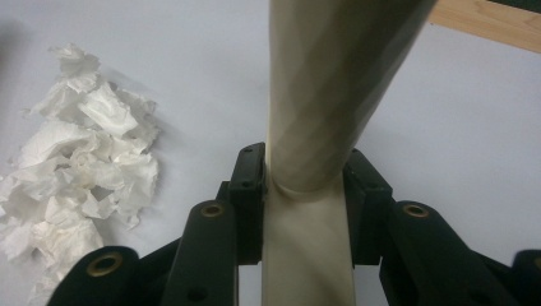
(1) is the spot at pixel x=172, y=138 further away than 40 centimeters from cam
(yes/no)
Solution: No
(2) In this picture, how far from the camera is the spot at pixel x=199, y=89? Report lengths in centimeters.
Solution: 22.9
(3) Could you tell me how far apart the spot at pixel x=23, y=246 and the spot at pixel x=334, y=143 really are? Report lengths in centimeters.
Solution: 20.7
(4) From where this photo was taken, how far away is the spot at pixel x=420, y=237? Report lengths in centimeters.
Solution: 6.0
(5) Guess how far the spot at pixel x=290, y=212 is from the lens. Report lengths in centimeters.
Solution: 8.4
